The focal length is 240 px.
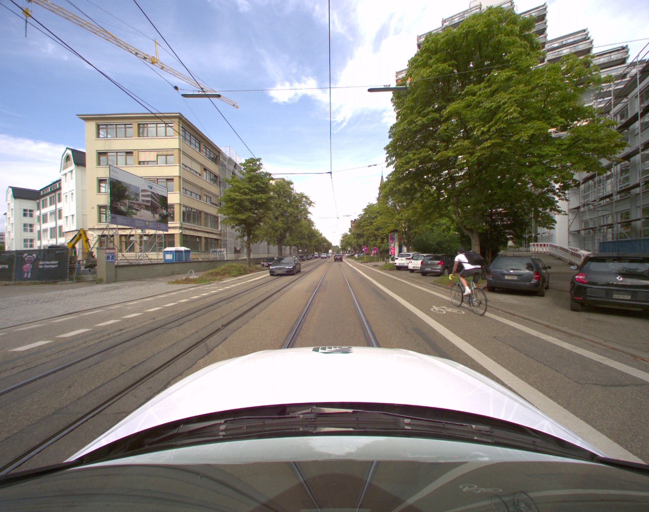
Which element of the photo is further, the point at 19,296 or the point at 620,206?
the point at 620,206

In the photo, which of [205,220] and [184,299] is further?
[205,220]

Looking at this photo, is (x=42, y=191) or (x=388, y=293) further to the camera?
(x=42, y=191)

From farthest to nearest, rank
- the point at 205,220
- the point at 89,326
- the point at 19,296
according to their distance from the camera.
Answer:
the point at 205,220 → the point at 19,296 → the point at 89,326

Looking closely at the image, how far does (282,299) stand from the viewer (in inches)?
324

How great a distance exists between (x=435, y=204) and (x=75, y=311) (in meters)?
18.9

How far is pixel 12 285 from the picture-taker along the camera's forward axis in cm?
1357

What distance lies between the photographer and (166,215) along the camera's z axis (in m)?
19.3

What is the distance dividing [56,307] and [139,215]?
1041 cm

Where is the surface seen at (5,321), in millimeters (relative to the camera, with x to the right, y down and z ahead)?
(-8287, 1686, 6218)

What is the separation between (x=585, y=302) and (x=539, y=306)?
3.08 ft

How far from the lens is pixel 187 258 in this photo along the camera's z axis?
2282 centimetres

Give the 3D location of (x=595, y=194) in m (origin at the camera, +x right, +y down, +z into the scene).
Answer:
(23.61, -5.29, 21.54)

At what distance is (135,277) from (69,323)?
37.8 ft

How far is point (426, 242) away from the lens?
32.4 meters

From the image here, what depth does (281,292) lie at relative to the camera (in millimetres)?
9703

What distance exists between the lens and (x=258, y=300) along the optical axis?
816 centimetres

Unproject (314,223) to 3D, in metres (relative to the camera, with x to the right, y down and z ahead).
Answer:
(-4.06, -8.41, 66.99)

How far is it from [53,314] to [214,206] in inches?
1583

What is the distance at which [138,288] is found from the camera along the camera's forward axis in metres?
12.3

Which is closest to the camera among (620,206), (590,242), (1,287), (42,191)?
(1,287)

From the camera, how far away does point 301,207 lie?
39.5 meters

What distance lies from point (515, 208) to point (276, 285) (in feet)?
58.5
